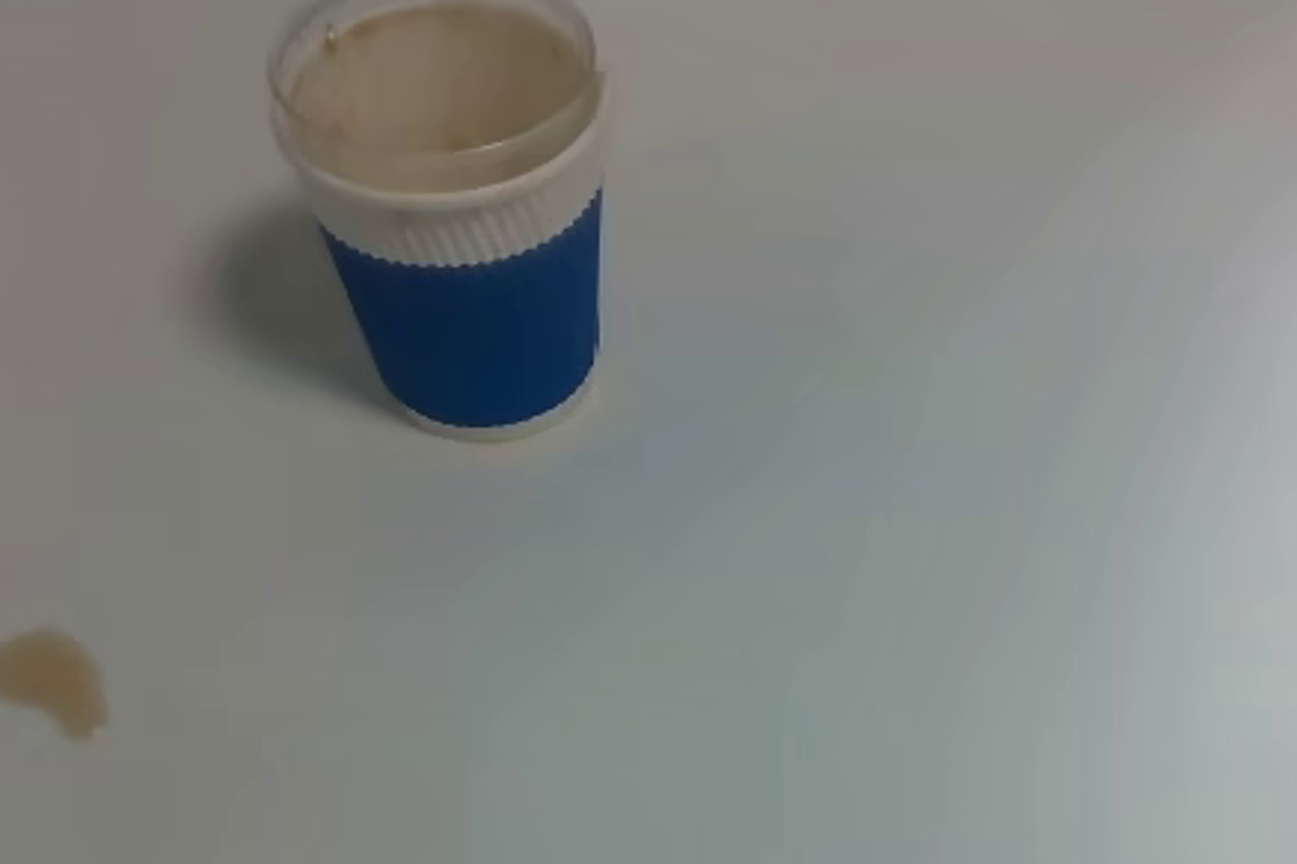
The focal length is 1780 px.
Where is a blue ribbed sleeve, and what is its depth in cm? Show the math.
Location: (479, 334)
Edge pixels: (369, 340), (598, 305)
Size in the image = √((598 − 369)² + (340 − 305)²) = 232 px
Actual size ≈ 5.7 cm
Distance = focal length × actual size / size in the image = 1780 × 5.7 / 232 = 43.7 cm
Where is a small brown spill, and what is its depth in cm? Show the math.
Location: (43, 681)
Edge pixels: (34, 707), (70, 639)
Size in the image = √((70 − 34)² + (707 − 639)²) = 77 px
Actual size ≈ 1.8 cm
Distance = focal length × actual size / size in the image = 1780 × 1.8 / 77 = 41.6 cm
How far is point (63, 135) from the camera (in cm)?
53.2
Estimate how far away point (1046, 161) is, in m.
0.538
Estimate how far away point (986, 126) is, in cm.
54.9
